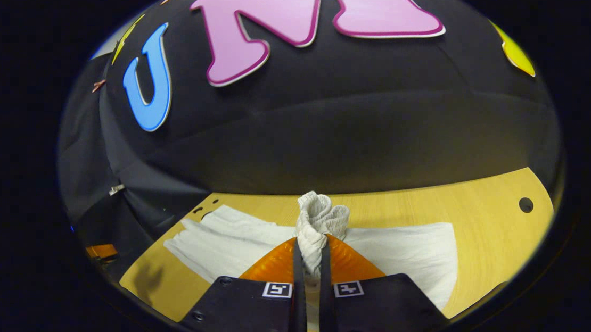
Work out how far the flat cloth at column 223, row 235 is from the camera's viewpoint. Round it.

14 inches

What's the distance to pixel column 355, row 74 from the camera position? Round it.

7 inches

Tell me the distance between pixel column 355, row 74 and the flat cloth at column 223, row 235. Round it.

18 inches

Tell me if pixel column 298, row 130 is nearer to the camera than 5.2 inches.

no

